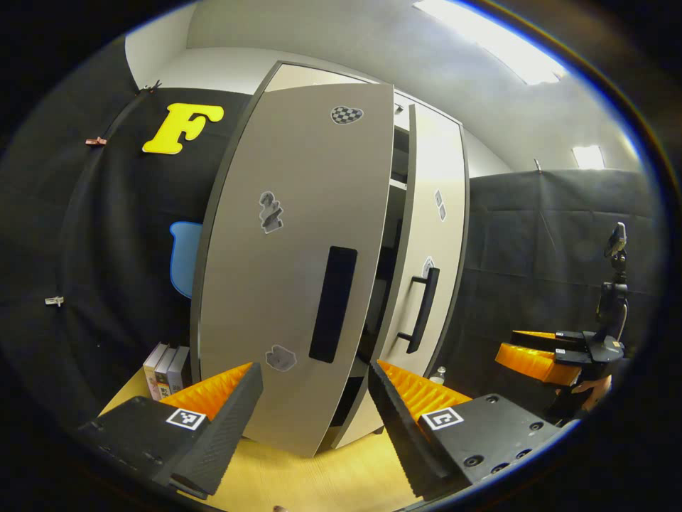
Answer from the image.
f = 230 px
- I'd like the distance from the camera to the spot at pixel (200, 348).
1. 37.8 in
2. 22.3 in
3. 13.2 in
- 3
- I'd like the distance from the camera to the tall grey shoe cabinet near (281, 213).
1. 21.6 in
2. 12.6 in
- 2
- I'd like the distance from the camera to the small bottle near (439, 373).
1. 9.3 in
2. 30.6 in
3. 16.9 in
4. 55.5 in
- 2
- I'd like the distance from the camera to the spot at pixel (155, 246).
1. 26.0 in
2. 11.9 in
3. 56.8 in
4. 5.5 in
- 1
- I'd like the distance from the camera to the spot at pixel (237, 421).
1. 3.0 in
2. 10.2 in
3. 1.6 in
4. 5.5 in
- 1
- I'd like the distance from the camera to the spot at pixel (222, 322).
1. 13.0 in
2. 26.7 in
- 1
